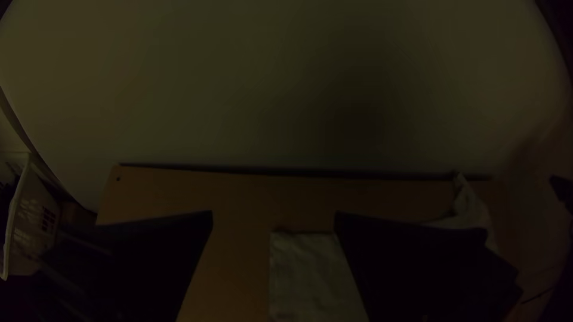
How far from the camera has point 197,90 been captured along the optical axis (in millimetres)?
227

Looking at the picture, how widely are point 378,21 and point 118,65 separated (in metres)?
0.301

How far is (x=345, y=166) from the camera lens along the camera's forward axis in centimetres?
36.0

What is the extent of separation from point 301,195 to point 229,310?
0.647 feet

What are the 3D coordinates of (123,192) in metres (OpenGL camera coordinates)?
(-0.247, -0.049, -0.273)

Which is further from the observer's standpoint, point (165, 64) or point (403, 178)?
point (403, 178)

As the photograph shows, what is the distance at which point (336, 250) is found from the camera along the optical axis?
0.267 meters

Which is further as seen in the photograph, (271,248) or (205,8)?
(271,248)

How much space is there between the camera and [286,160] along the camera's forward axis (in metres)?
0.343

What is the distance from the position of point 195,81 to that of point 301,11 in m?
0.142

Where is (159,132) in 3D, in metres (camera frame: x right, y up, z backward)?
(-0.172, 0.047, -0.275)

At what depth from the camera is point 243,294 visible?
0.222 metres

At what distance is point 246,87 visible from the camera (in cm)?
23.0

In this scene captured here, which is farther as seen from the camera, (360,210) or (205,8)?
(360,210)

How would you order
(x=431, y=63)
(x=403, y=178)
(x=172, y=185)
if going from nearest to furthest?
(x=431, y=63)
(x=172, y=185)
(x=403, y=178)

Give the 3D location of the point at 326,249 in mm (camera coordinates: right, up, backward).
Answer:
(75, -122, -267)

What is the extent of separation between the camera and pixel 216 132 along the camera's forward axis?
0.939 ft

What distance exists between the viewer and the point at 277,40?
0.183 metres

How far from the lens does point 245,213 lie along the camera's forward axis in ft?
0.939

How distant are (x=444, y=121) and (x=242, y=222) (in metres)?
0.383

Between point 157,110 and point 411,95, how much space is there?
354mm

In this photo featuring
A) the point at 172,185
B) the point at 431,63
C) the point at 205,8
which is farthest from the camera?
the point at 172,185

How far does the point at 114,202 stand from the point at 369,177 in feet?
1.524
